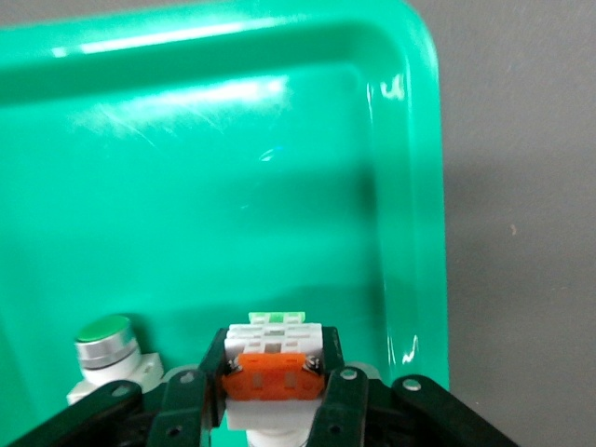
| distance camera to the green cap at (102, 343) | 183 mm |
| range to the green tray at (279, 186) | 187 mm |
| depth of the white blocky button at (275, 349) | 131 mm |
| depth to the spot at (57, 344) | 207 mm |
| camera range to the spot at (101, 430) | 97 mm |
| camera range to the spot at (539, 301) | 210 mm |
